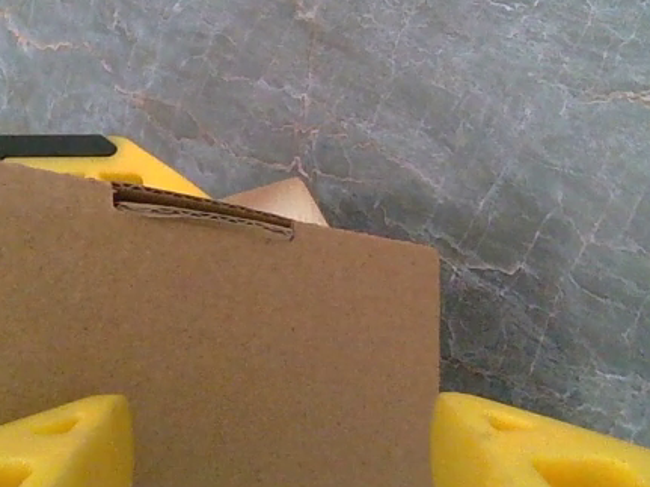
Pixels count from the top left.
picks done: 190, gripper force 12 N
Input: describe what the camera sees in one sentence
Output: A brown cardboard panel sits between two yellow gripper fingers, above a grey marbled surface, with a yellow and black object and a tan corner poking out behind it.
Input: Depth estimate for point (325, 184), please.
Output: 25.5 centimeters
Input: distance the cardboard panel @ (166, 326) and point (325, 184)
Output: 16.4 centimeters
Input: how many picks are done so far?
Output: 190 picks
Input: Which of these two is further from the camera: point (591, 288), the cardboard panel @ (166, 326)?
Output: point (591, 288)
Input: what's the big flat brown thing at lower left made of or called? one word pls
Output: Cardboard
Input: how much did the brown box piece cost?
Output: I can't tell its price from a photo.
